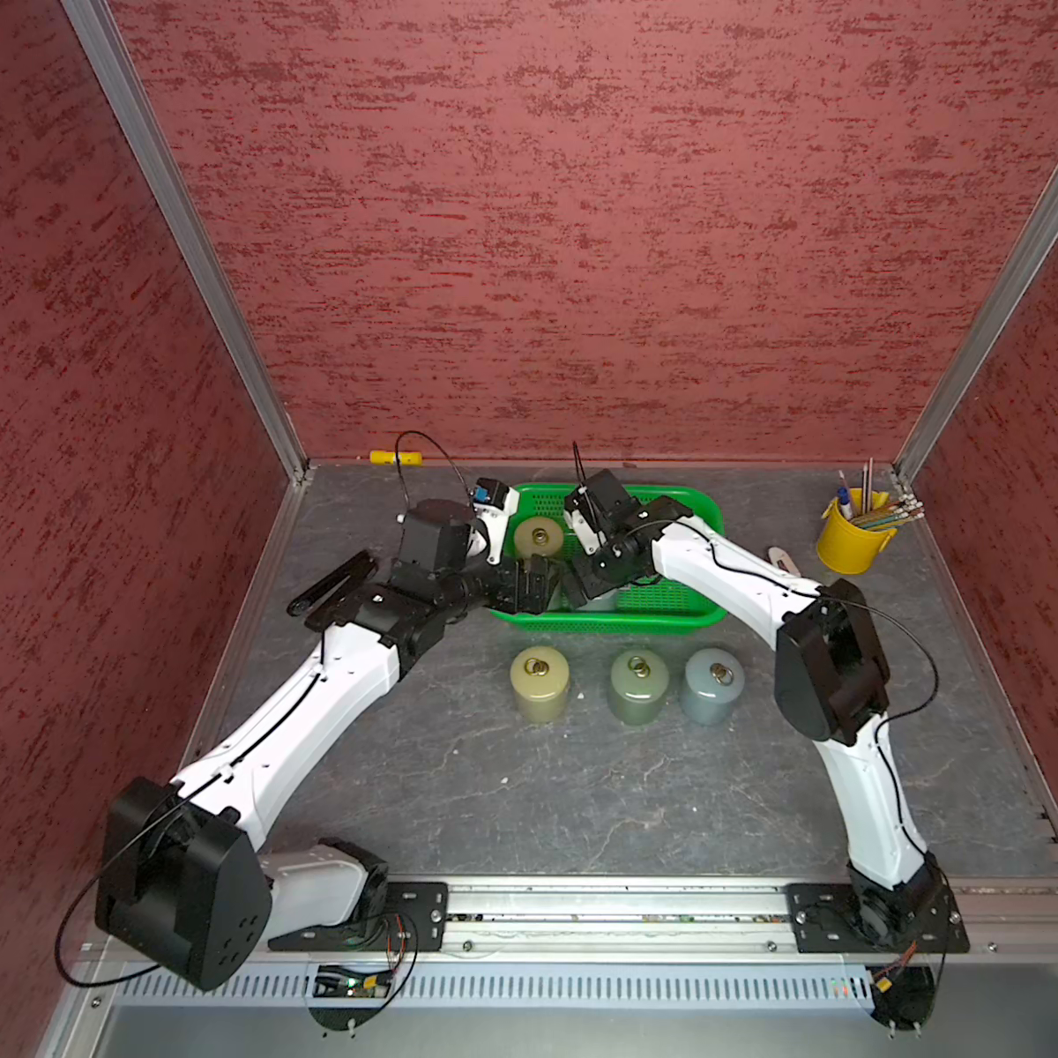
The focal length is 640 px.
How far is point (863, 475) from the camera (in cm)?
103.6
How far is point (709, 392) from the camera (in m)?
1.141
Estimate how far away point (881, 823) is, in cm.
62.1
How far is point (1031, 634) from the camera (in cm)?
94.3
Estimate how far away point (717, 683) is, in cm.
85.2
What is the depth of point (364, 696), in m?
0.532
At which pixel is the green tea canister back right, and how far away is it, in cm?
(640, 678), 86.0 cm
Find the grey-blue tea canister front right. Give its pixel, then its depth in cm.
(714, 681), 85.5 cm
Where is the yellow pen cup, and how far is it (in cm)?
(848, 548), 103.8 cm
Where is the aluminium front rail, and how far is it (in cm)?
(622, 923), 76.8 cm
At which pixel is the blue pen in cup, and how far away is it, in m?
(844, 497), 1.029 m
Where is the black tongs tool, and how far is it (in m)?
(333, 587), 1.026 m
